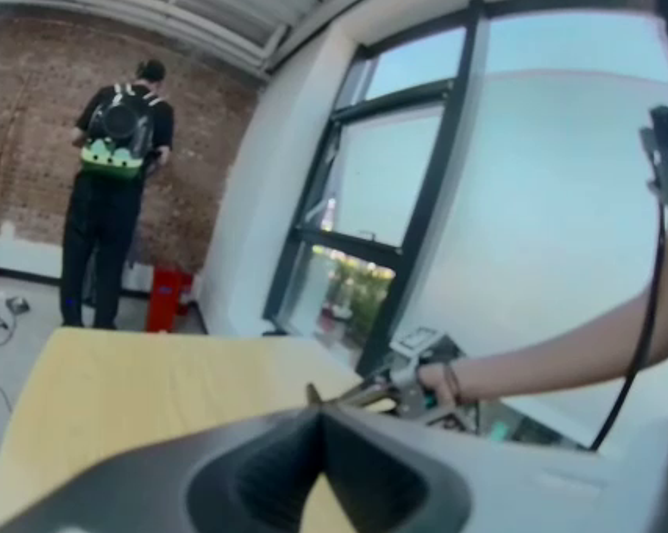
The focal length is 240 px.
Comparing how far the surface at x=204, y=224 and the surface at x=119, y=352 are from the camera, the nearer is the surface at x=119, y=352.
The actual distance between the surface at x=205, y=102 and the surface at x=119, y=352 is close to 2.632 m.
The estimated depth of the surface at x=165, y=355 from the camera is 0.358 m.
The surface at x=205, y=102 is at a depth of 1.967 m.
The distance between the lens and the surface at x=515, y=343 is 0.653 m.
